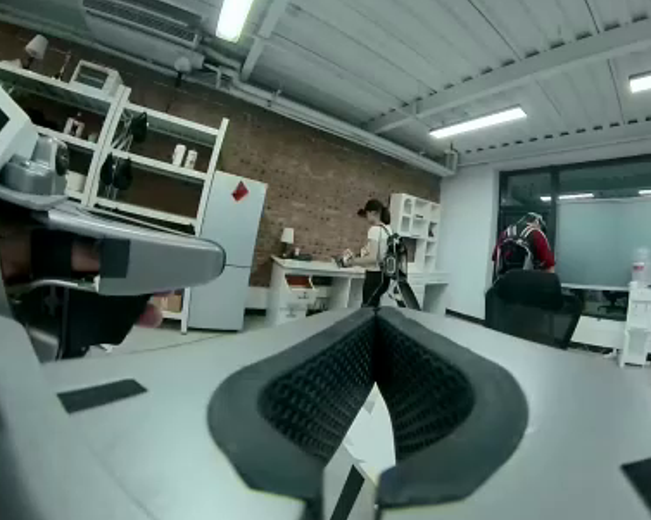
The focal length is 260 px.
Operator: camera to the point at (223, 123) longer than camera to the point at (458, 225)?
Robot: No.
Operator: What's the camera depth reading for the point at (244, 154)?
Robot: Approximately 302 centimetres.
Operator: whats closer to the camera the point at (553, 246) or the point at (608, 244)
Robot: The point at (608, 244).
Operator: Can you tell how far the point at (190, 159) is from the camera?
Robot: Approximately 226 centimetres.
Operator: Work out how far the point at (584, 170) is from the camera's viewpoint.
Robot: Approximately 247 centimetres.
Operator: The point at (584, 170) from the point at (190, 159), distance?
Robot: Approximately 497 centimetres.
